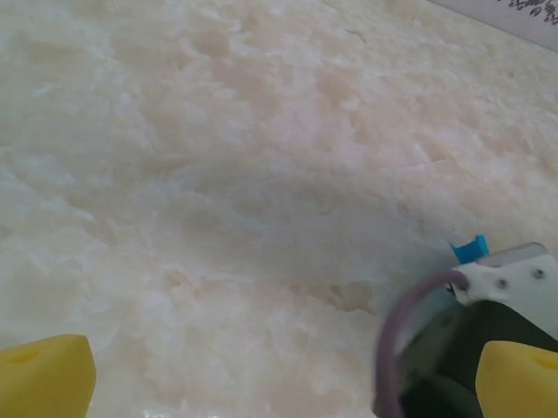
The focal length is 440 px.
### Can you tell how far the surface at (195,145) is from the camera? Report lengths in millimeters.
~379 millimeters.

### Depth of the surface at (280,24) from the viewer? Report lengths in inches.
~18.5 inches.

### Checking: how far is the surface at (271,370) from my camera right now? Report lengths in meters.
~0.325 meters.

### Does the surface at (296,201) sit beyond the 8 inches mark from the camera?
Yes.

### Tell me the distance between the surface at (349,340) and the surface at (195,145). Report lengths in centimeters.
~20.6 centimeters.

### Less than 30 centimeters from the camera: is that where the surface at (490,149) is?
No.

